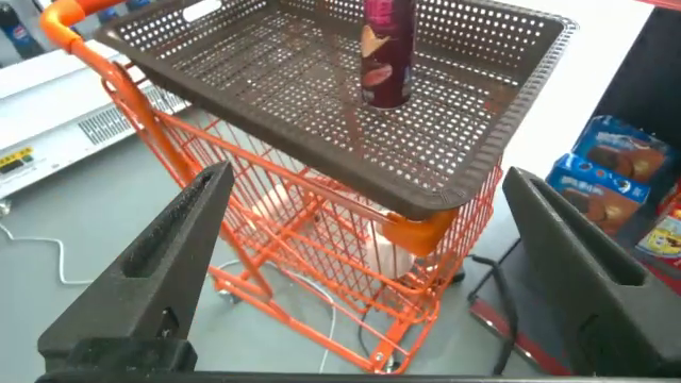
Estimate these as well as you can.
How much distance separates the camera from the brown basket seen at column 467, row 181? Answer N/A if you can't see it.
Somewhere near 26.3 cm.
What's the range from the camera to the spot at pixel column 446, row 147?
39.1 cm from the camera.
